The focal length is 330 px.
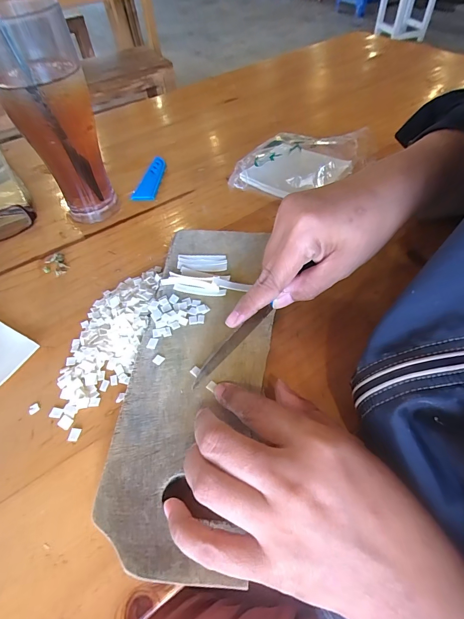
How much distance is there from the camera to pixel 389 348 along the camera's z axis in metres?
0.19

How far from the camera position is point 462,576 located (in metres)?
0.14

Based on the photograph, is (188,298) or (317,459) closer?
(317,459)

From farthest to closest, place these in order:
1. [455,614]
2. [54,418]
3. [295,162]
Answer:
[295,162] → [54,418] → [455,614]

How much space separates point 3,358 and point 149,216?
7.75 inches

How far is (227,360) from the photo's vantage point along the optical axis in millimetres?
241

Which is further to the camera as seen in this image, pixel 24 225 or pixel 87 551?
pixel 24 225

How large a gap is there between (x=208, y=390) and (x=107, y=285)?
149 mm

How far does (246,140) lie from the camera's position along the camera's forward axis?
1.509 feet

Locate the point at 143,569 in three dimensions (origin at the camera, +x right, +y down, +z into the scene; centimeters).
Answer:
(-4.6, 13.4, 17.1)

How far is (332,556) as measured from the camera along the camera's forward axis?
0.470ft

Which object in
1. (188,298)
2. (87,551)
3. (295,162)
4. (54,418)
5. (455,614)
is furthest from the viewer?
(295,162)

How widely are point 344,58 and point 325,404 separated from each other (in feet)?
2.27

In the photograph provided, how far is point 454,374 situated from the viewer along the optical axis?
0.560 ft

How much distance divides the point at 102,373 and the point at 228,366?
99 millimetres

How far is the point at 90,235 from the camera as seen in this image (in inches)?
13.75

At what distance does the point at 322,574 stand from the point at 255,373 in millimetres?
119

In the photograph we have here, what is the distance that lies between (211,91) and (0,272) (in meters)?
0.46

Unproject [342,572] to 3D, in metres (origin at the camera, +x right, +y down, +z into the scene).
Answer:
(0.048, 0.114, 0.144)

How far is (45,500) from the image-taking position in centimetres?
20.4

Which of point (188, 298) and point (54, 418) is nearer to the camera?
point (54, 418)

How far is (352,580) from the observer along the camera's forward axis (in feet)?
0.47

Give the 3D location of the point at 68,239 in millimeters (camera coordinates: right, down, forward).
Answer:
(-174, -74, 350)
